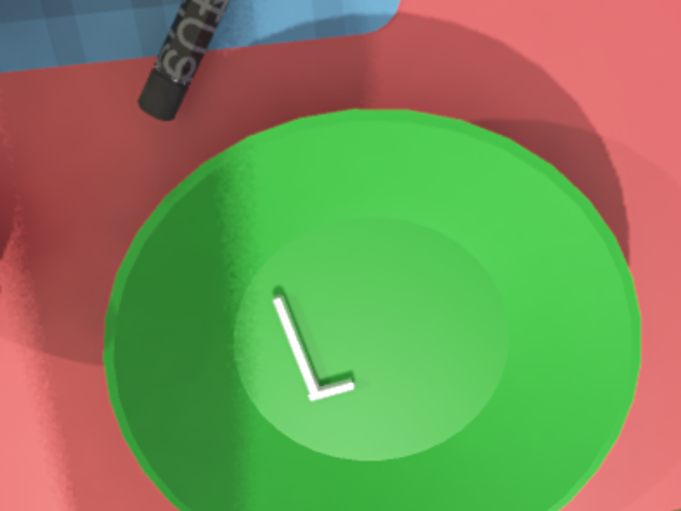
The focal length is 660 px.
**Question:** Checking: how far is the plate seen at column 392, row 302 from my camera right now in cm?
**Answer:** That's 20.9 cm.

**Question:** How far is the hex key seen at column 304, row 357 from me, looking through this camera in cm?
**Answer:** Close to 21.3 cm.

**Question:** Find the distance between the surface at column 489, row 61 and the camera. (Unit: cm)
**Answer:** The depth is 18.6 cm.

